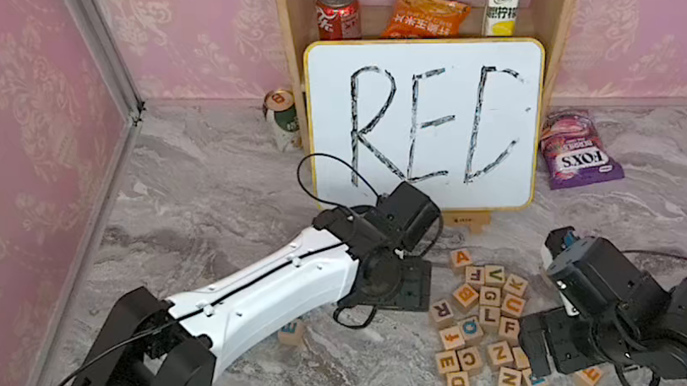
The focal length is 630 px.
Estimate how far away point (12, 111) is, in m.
0.902
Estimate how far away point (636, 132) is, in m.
1.190
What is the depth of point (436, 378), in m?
0.882
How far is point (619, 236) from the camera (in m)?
1.040
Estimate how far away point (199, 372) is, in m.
0.443
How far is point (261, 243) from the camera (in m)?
1.036
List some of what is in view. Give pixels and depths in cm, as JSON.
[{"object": "orange snack bag", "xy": [412, 14], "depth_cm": 99.5}, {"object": "red soda can", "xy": [337, 5], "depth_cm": 91.2}, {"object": "green white bottle", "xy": [280, 108], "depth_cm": 107.4}, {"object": "purple candy bag", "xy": [575, 153], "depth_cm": 110.8}]
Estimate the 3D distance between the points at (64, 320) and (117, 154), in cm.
34.5
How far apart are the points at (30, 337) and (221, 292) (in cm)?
62.7
